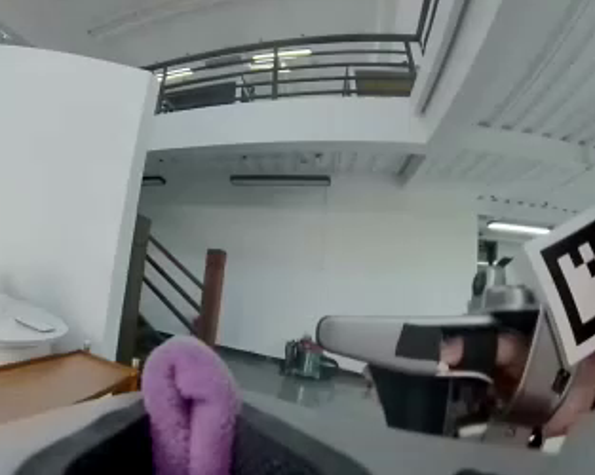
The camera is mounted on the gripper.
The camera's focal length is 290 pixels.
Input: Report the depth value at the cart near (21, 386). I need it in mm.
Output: 422 mm
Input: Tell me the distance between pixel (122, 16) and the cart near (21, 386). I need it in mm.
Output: 6192 mm
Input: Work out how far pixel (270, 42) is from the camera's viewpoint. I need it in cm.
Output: 279.9 cm
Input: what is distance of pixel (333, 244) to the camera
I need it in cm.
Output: 366.7 cm
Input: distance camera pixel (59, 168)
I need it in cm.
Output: 112.2 cm
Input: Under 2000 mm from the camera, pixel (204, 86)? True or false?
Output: false
